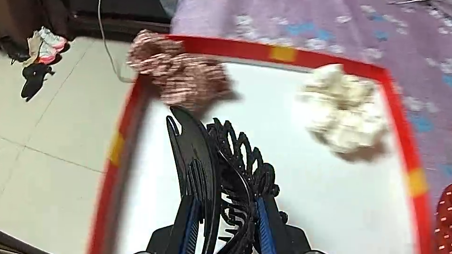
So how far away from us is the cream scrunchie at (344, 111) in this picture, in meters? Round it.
0.24 m

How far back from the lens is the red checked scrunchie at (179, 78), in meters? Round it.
0.24 m

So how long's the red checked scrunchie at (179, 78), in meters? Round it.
0.10 m

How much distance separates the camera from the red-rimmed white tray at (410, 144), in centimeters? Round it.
24 cm

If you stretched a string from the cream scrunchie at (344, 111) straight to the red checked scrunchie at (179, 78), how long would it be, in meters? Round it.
0.15 m

